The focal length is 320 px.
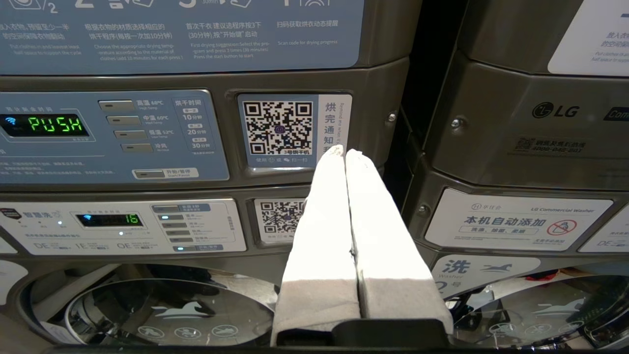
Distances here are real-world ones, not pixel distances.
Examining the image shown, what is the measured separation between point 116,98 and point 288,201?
0.197 metres

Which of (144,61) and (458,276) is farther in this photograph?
(458,276)

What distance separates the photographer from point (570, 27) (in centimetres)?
23.6

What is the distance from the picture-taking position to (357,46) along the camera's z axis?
9.81 inches

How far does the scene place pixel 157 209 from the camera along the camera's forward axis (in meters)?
0.364

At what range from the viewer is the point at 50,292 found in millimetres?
569

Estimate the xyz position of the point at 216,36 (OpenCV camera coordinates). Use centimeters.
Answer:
(-7.1, -10.5, 23.3)

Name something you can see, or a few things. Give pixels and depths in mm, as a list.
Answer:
- control panel (113, 137): 290 mm

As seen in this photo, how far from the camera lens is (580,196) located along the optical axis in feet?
1.190

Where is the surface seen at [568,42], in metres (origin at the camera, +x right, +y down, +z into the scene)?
(0.194, -0.105, 0.243)

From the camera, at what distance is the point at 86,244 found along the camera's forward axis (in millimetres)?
411

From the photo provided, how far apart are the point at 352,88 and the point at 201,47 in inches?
4.89

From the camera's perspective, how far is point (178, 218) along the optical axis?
37.6cm

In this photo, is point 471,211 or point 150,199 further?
point 471,211

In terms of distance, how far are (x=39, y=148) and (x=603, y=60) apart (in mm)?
490

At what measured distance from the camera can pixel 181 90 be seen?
261mm

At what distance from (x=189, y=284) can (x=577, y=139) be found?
0.569 meters

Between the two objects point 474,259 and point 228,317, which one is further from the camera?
point 228,317
